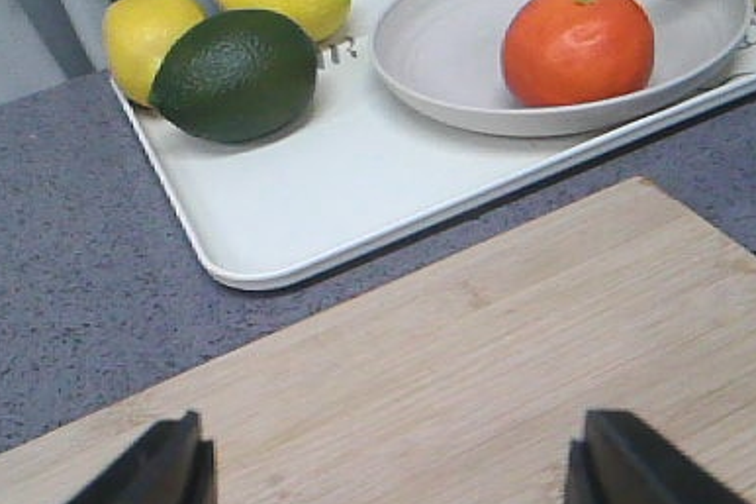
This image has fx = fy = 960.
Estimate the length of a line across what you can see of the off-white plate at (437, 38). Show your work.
Actual size: about 19.0 cm
Edges: (372, 57), (748, 19)
Apparent size = sqrt((748 - 372)^2 + (57 - 19)^2) = 378 px
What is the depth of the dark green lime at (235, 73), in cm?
47.0
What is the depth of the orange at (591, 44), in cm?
43.2
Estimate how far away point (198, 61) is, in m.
0.469
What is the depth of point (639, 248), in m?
0.376
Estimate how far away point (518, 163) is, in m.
0.451
